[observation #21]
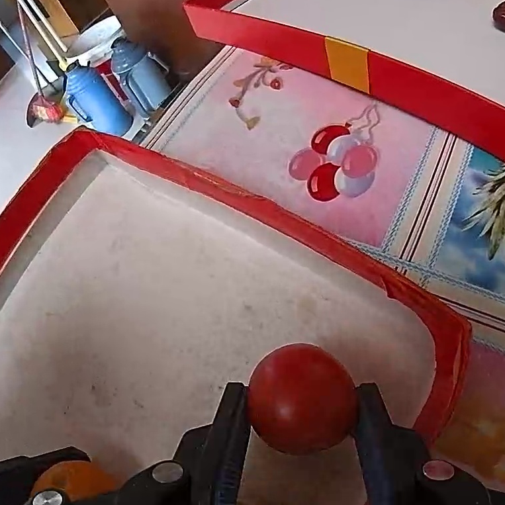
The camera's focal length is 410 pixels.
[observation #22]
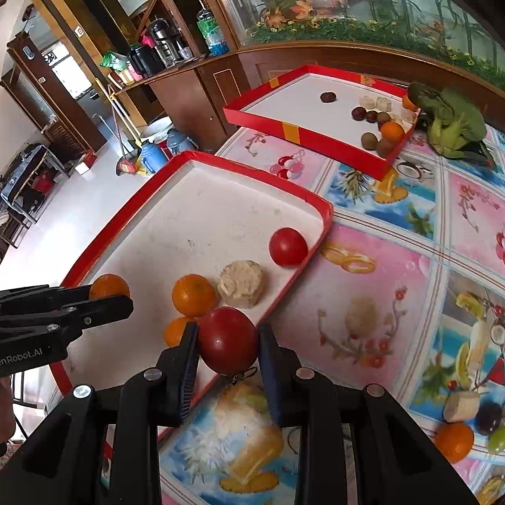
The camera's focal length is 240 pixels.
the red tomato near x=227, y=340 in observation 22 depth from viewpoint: 10.0 cm
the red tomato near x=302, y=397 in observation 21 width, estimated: 3.0 cm
